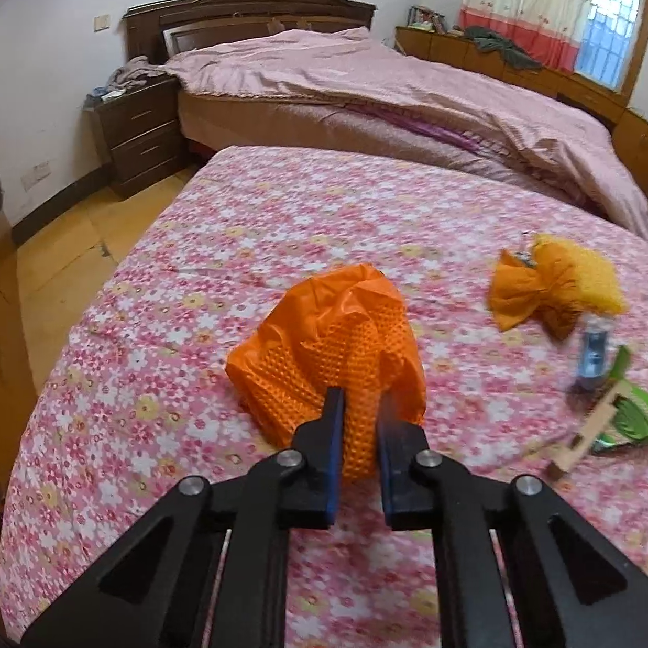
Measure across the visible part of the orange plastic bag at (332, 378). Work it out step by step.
Real size: about 7.9 cm
Edge pixels: (271, 442), (405, 305)
Apparent size = sqrt((405 - 271)^2 + (442 - 305)^2) = 192 px
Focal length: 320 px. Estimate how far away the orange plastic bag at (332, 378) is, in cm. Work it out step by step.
Distance = focal length * real size / apparent size = 320 * 7.9 / 192 = 13.2 cm
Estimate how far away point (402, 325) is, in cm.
12.7
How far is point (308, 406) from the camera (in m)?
0.118
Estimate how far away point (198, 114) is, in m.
1.053
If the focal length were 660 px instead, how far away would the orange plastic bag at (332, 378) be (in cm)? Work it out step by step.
Distance = focal length * real size / apparent size = 660 * 7.9 / 192 = 27.2 cm
